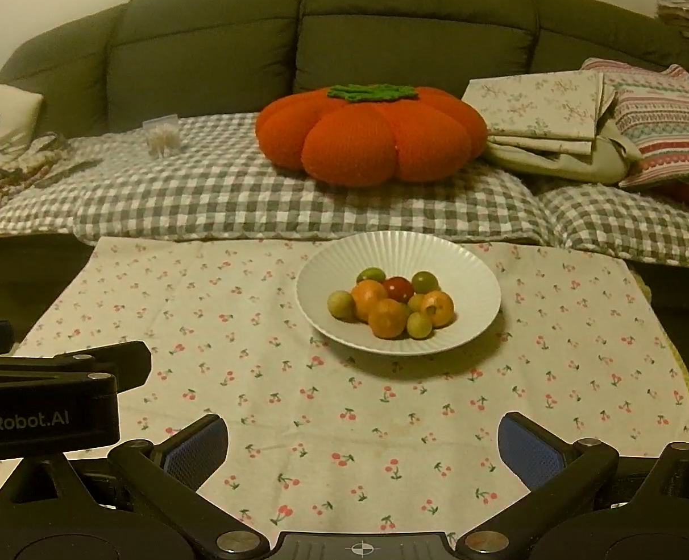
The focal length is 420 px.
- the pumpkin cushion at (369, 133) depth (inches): 21.3
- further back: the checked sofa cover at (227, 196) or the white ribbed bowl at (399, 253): checked sofa cover
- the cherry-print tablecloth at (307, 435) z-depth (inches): 13.1
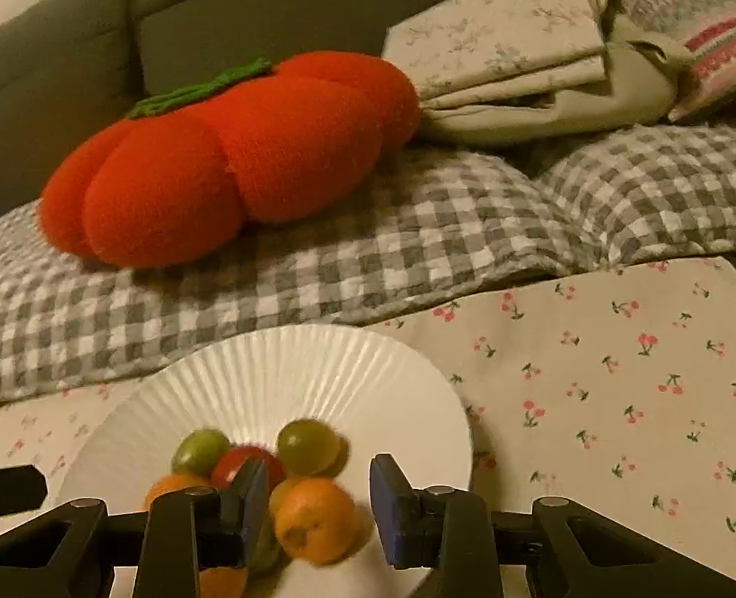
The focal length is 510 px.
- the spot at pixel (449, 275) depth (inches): 13.7
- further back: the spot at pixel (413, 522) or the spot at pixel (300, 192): spot at pixel (300, 192)
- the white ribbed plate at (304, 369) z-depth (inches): 11.5
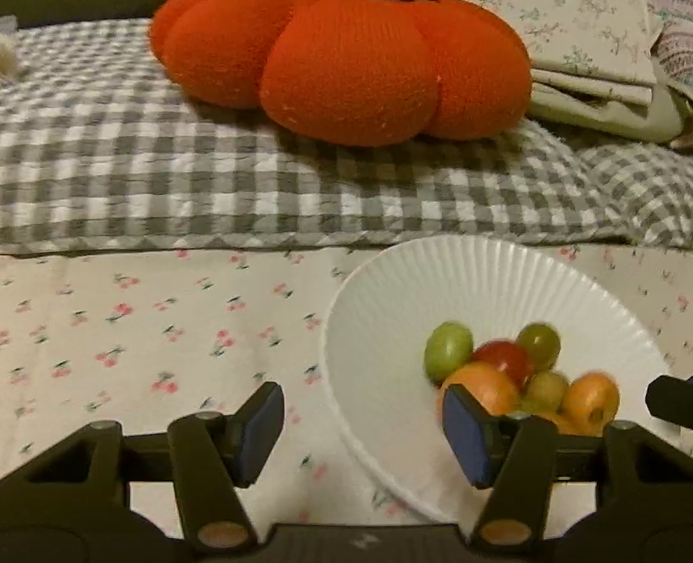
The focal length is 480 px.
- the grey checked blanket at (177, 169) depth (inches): 12.8
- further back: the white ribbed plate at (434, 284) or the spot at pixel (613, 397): white ribbed plate at (434, 284)
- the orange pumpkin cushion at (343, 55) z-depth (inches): 11.8
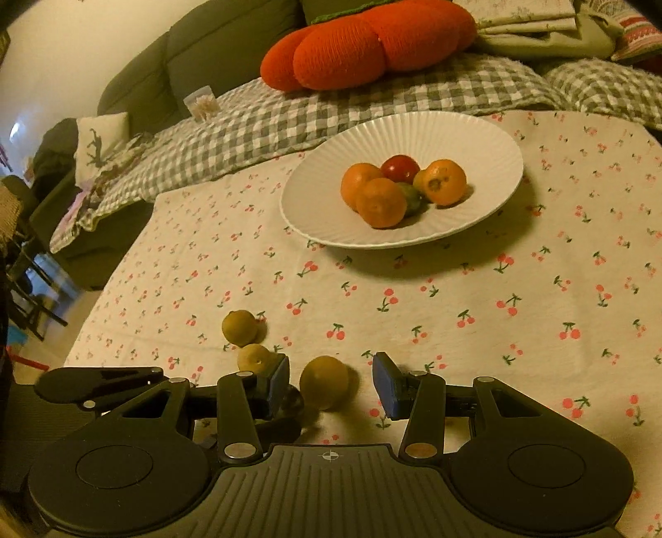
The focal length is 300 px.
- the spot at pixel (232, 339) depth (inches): 8.6
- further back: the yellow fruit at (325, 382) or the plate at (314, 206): plate
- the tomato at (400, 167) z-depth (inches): 9.7
